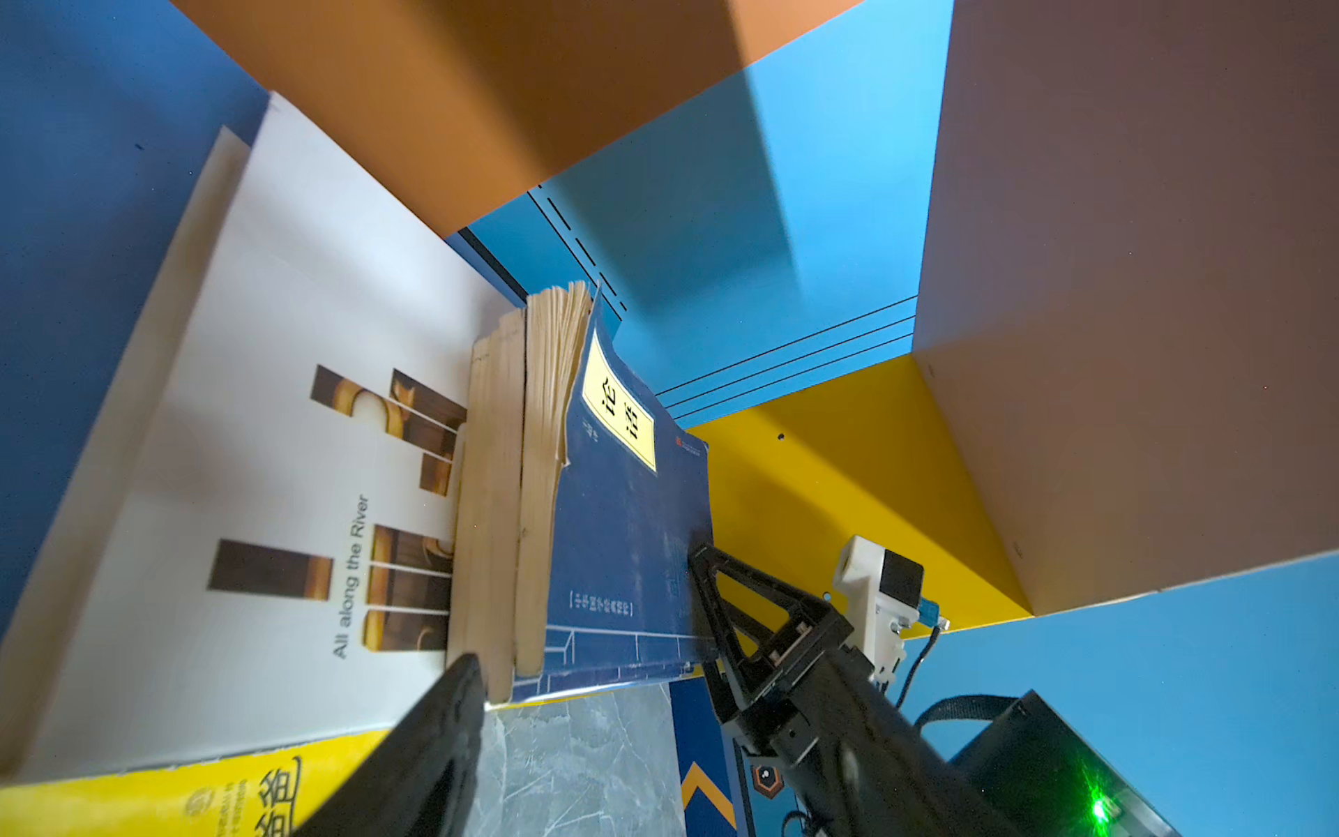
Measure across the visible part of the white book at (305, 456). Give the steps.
Actual size ≈ 17.0 cm
Opposite edges: (174, 765), (410, 214)
Apparent size = √((410 − 174)² + (765 − 214)²) = 599 px
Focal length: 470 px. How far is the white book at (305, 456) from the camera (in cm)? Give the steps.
Distance from the camera = focal length × actual size / apparent size = 470 × 17.0 / 599 = 13.3 cm
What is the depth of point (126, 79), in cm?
13.5
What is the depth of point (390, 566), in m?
0.142
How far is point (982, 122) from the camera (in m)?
0.192
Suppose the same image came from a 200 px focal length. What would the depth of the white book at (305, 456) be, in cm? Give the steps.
Distance from the camera = focal length × actual size / apparent size = 200 × 17.0 / 599 = 5.7 cm
